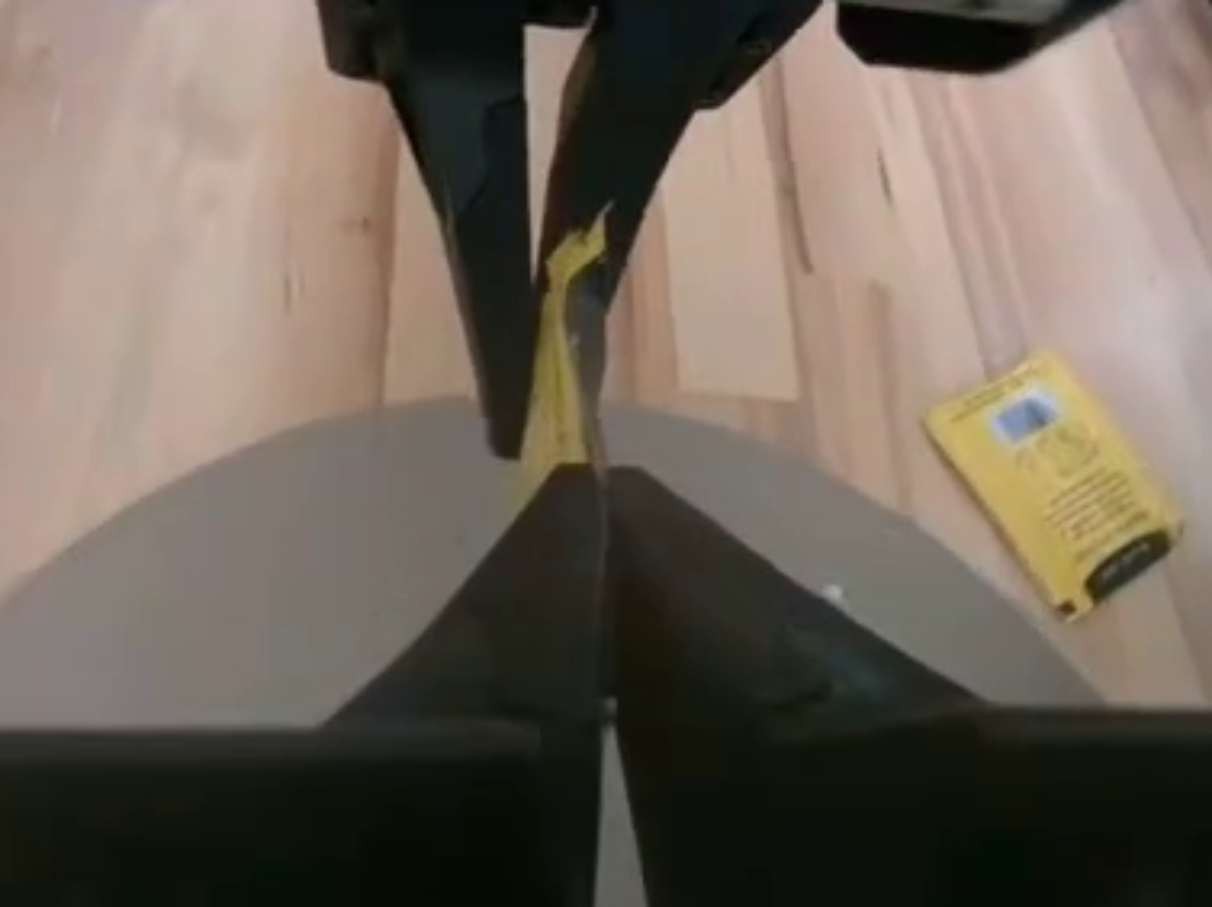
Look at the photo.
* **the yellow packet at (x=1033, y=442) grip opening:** 72 mm
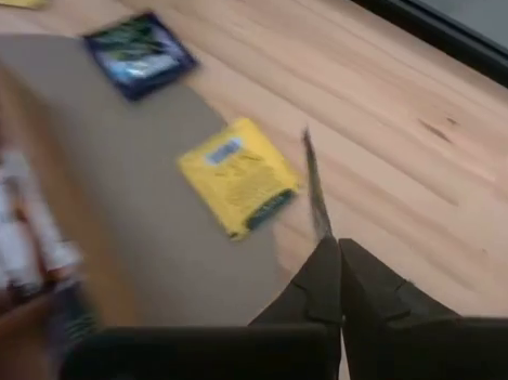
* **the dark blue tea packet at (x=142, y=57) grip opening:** 63 mm
